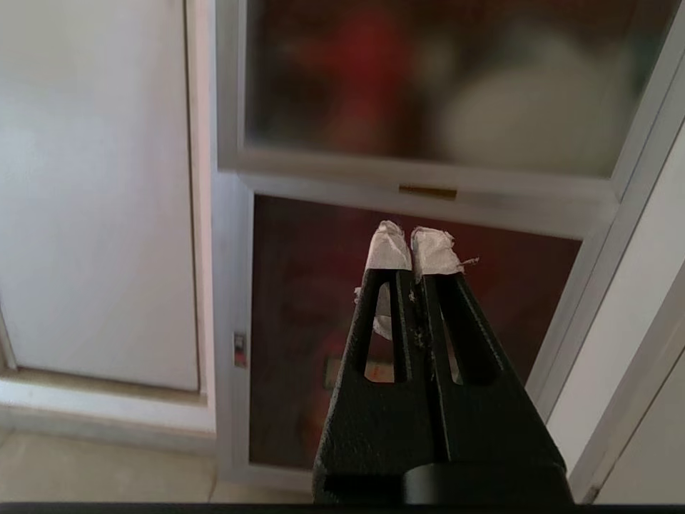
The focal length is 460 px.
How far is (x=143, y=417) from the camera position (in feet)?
4.385

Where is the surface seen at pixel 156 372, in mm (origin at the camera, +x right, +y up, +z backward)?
(-511, -318, -1290)

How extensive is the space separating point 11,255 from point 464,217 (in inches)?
42.63

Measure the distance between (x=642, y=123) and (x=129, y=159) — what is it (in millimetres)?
959

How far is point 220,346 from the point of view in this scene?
0.917 m

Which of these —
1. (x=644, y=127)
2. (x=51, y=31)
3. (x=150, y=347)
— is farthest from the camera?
(x=150, y=347)

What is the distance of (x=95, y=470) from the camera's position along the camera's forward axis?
1294 millimetres

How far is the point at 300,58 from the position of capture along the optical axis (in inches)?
27.17

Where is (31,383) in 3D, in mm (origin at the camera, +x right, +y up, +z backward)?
(-865, -351, -1315)

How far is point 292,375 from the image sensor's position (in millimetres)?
942

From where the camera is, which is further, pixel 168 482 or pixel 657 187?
pixel 168 482

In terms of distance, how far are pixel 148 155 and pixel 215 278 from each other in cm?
34.4

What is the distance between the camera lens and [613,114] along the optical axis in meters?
0.676

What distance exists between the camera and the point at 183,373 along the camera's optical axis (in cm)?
128.4

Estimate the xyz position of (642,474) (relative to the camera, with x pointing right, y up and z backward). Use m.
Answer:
(0.475, -0.344, -0.687)

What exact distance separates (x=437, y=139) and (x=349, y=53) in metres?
0.185

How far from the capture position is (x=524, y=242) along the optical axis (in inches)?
29.61

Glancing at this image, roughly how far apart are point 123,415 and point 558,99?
135.6 cm

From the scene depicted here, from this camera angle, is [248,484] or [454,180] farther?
[248,484]

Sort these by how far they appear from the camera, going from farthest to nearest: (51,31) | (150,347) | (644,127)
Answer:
1. (150,347)
2. (51,31)
3. (644,127)

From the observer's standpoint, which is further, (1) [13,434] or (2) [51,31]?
(1) [13,434]

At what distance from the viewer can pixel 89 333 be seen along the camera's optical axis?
1.243m

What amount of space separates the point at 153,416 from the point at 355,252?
0.904 metres
